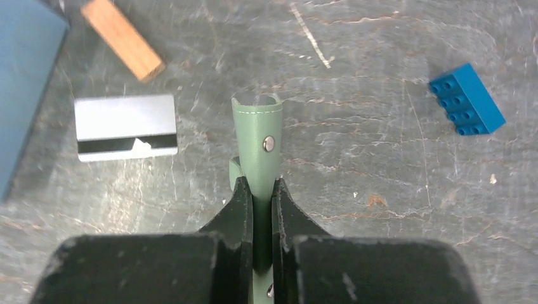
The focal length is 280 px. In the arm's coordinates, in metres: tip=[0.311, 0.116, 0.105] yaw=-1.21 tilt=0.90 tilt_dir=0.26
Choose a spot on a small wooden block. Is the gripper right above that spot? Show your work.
Small wooden block: pixel (101, 12)
Where the gripper would land: (251, 171)
Offset right in the image ≈ -0.125 m
Offset up in the image ≈ 0.131 m
Image right, in the arm's axes = (cos(yaw), sin(yaw)) = (cos(-1.21), sin(-1.21)) = (0.353, -0.936)
Image up, in the arm's axes = (-sin(yaw), cos(yaw)) = (0.936, 0.353)
Move = offset right × image right + offset up × image up = -0.125 × (0.353, -0.936) + 0.131 × (0.936, 0.353) = (0.078, 0.163) m
New position = tip + move = (0.311, 0.116) + (0.078, 0.163) = (0.389, 0.279) m
Distance to move = √(0.078² + 0.163²) = 0.181 m
Lined up (within 0.02 m)? 0.181 ≥ 0.02, so no
